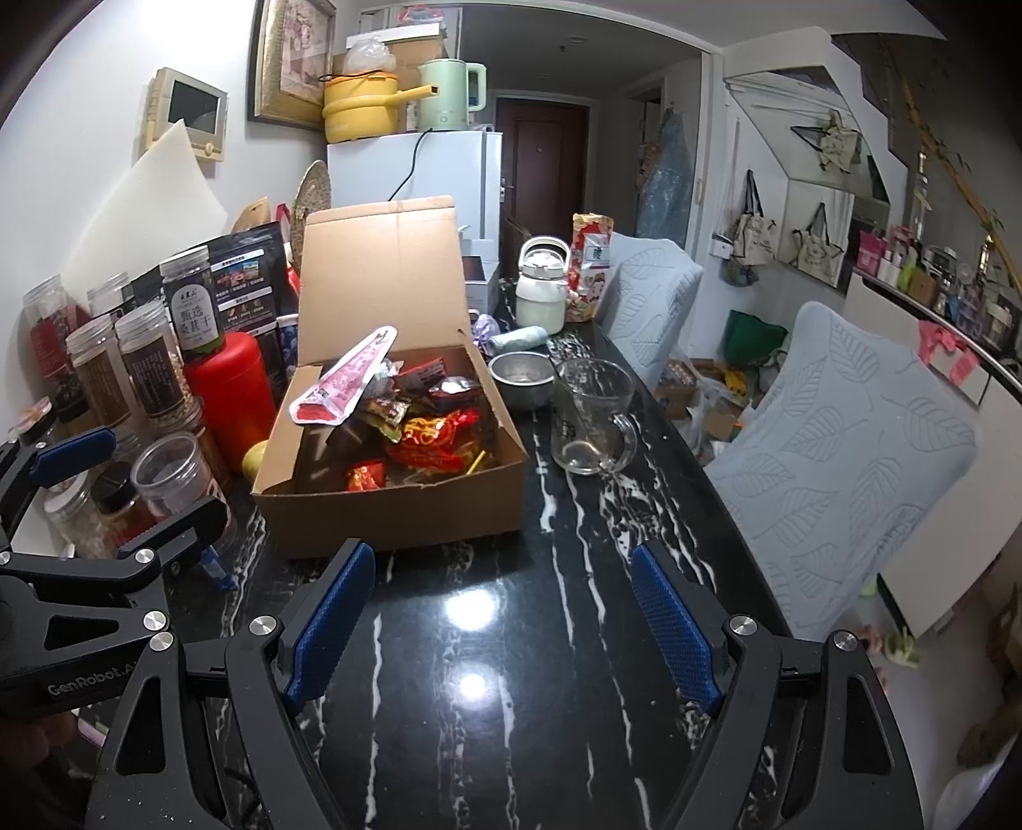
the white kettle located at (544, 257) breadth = 94 millimeters.
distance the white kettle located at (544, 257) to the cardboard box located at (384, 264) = 328 millimeters.
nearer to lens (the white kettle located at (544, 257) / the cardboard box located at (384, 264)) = The cardboard box.
